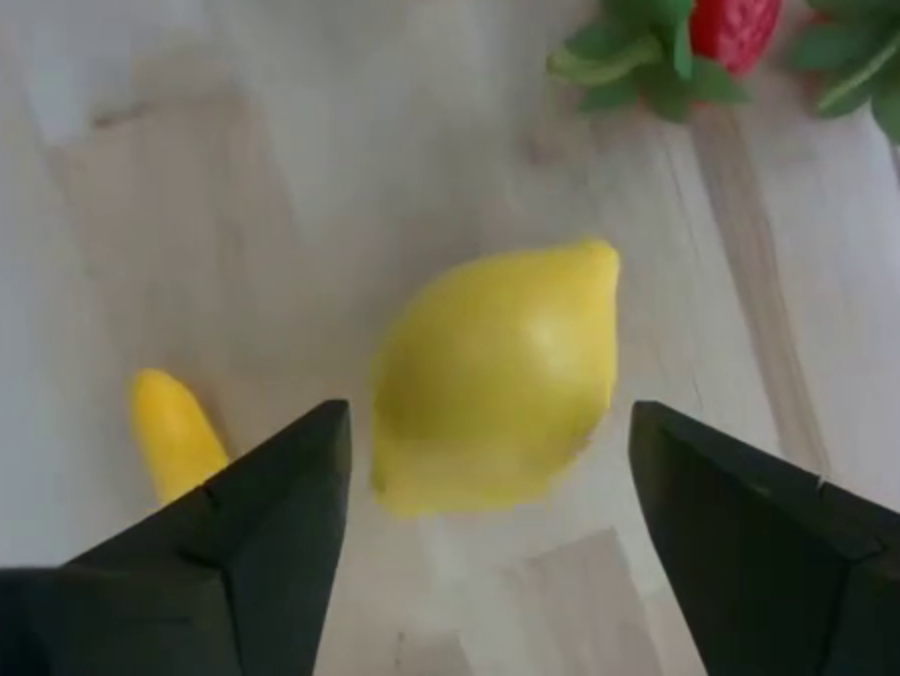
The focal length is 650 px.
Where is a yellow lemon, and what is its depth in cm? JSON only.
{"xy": [499, 379], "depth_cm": 10.6}
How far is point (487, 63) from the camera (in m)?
0.139
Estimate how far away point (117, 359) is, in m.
0.140
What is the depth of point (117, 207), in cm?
13.7
